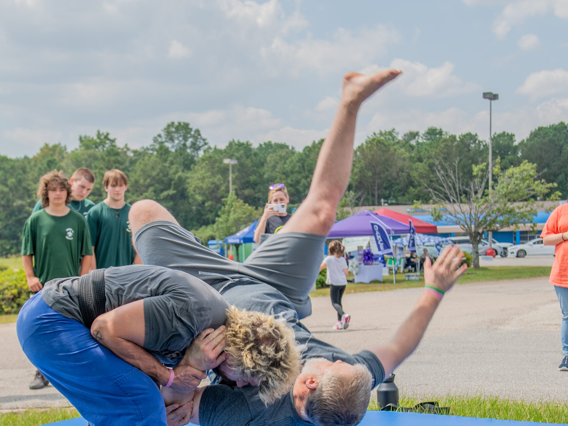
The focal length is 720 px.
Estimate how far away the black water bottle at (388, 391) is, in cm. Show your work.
Edges: (390, 373), (394, 409)
True size ≈ 27.3 cm
Apparent size = √((394 − 390)² + (409 − 373)²) = 36 px
Depth = focal length × true size / apparent size = 720 × 27.3 / 36 = 546.0 cm
